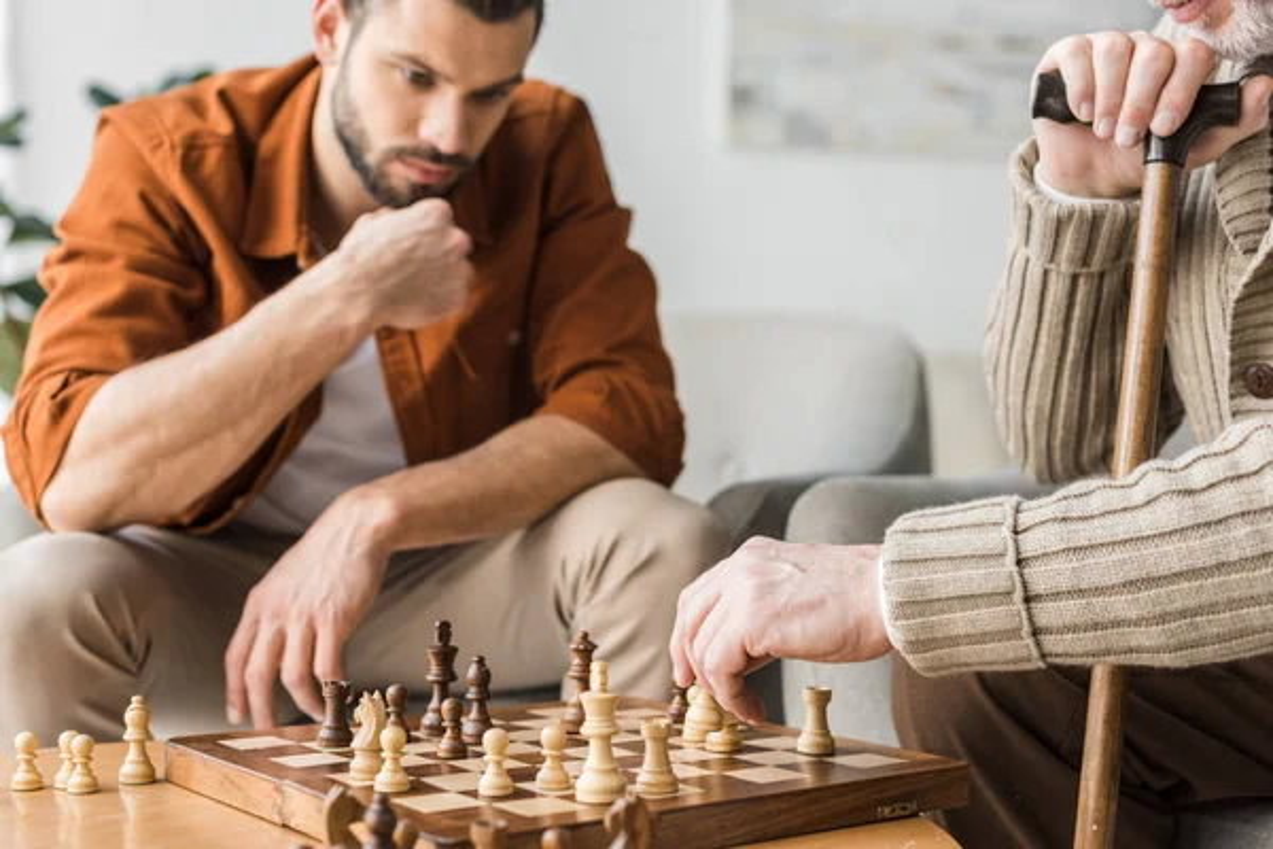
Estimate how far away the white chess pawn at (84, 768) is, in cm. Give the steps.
Edges: (82, 734), (82, 795)
Physical size ≈ 4.5 cm
Size in pixels = 795 - 734 = 61 px
Focal length ≈ 1560 px
Depth = focal length · physical size / size in pixels = 1560 · 4.5 / 61 = 115.1 cm
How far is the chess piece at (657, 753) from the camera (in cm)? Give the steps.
Edges: (664, 719), (655, 798)
Physical size ≈ 5.3 cm
Size in pixels = √((664 - 655)² + (798 - 719)²) = 80 px
Depth = focal length · physical size / size in pixels = 1560 · 5.3 / 80 = 103.3 cm
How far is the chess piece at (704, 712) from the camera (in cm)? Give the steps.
Edges: (704, 688), (692, 746)
Physical size ≈ 4.6 cm
Size in pixels = √((704 - 692)² + (746 - 688)²) = 59 px
Depth = focal length · physical size / size in pixels = 1560 · 4.6 / 59 = 121.6 cm
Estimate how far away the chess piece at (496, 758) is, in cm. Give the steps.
Edges: (496, 727), (496, 798)
Physical size ≈ 4.7 cm
Size in pixels = 798 - 727 = 71 px
Depth = focal length · physical size / size in pixels = 1560 · 4.7 / 71 = 103.3 cm
